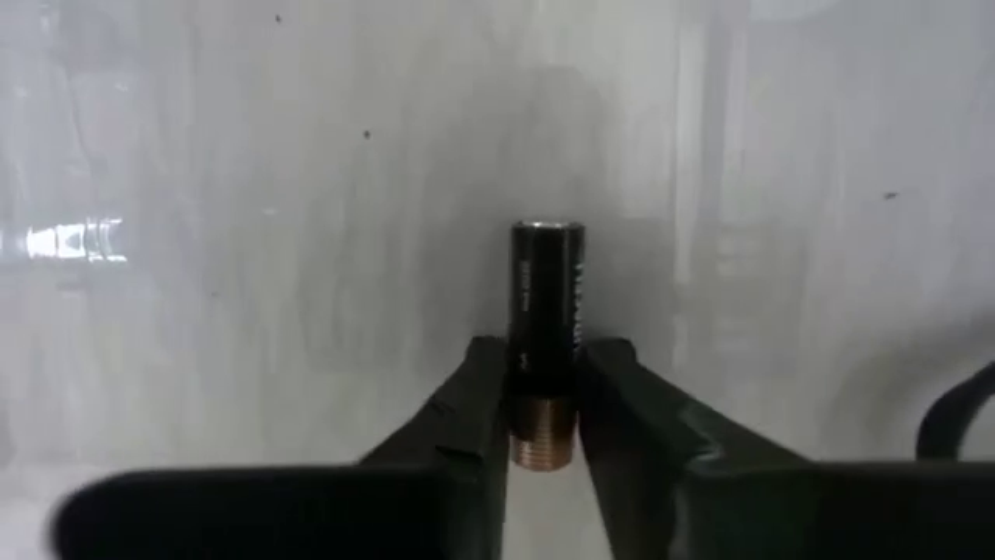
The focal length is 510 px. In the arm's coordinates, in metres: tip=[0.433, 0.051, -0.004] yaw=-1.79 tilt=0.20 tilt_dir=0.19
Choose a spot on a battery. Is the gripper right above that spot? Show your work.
Battery: at (548, 293)
Where the gripper would land: (546, 366)
Gap right in the picture: about 0.000 m
Gap up in the picture: about 0.018 m
Picture right, in the arm's axes = (cos(yaw), sin(yaw)) = (cos(-1.79), sin(-1.79)) = (-0.217, -0.976)
Picture up, in the arm's axes = (-sin(yaw), cos(yaw)) = (0.976, -0.217)
Move = gap right * picture right + gap up * picture up = 0.000 * (-0.217, -0.976) + 0.018 * (0.976, -0.217) = (0.018, -0.004) m
Target = tip + move = (0.433, 0.051) + (0.018, -0.004) = (0.451, 0.047) m
Length of the move = sqrt(0.018^2 + (-0.004)^2) = 0.018 m
Lined up (within 0.02 m)? 0.018 < 0.02, so yes
